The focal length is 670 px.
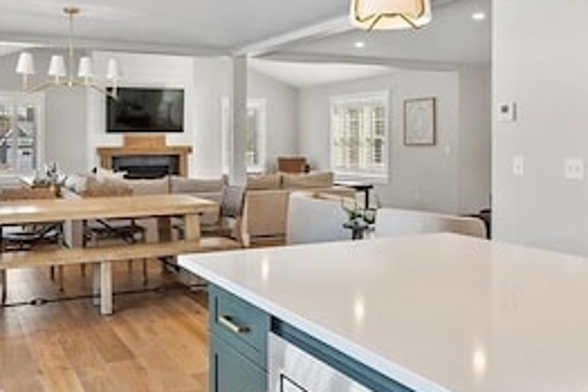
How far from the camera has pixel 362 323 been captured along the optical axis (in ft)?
4.71

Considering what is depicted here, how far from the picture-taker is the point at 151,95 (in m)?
10.9

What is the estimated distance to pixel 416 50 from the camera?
9.31 metres

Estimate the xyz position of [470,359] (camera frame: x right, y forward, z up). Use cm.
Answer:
(31, 122, -28)

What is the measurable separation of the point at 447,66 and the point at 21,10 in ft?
20.9

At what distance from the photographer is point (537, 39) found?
3849 millimetres

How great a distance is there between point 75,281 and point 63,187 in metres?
1.41

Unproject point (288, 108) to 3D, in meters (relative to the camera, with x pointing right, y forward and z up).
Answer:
(-0.13, 13.06, 1.74)

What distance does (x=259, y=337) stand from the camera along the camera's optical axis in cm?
175

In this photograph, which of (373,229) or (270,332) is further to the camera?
(373,229)

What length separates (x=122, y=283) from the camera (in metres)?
5.83

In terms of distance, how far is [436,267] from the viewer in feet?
6.75

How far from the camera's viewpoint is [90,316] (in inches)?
189

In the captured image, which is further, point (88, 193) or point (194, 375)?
point (88, 193)

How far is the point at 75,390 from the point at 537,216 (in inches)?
106

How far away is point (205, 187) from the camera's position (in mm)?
6915

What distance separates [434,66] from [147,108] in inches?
182

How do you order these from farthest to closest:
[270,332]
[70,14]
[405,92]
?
[405,92], [70,14], [270,332]

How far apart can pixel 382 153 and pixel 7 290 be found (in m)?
7.16

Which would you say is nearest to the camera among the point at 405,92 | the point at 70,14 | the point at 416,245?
the point at 416,245

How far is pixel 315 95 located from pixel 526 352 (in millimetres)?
11712

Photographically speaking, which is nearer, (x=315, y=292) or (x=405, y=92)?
(x=315, y=292)

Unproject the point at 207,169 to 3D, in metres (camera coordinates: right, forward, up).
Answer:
(-1.49, 11.49, 0.49)
